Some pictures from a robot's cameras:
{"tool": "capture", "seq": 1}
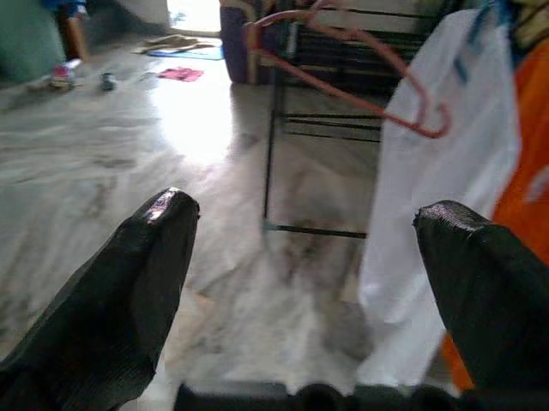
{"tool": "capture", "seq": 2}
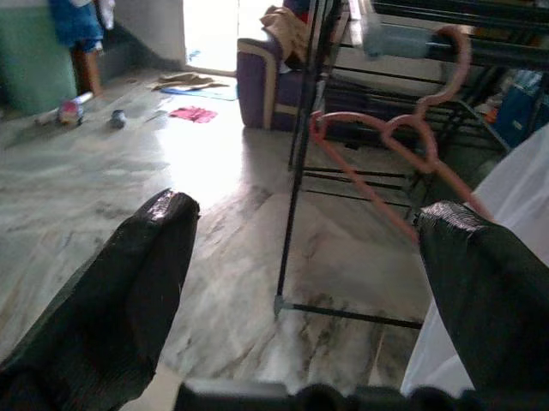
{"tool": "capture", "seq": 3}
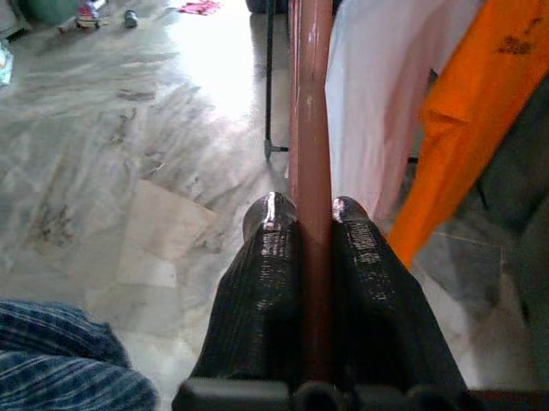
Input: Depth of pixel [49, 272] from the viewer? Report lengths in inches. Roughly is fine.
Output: Maybe 34 in.
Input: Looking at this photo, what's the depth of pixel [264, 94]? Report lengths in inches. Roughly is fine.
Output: Somewhere near 53 in.
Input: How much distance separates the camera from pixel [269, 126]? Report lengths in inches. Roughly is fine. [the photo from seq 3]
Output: Close to 41 in.
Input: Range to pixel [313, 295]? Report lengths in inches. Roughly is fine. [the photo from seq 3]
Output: It's roughly 3 in from the lens.
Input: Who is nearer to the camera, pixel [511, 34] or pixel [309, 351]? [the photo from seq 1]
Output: Going with pixel [511, 34].
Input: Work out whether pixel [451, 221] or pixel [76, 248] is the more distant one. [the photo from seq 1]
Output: Pixel [76, 248], it's more distant.
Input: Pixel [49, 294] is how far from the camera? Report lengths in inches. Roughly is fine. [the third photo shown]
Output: Looks like 33 in.
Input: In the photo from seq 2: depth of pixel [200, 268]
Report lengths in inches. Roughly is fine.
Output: That's 40 in.
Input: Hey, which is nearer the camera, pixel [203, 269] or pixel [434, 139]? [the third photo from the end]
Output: Pixel [434, 139], I think.
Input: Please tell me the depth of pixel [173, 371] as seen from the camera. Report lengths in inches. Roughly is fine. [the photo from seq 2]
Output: About 31 in.
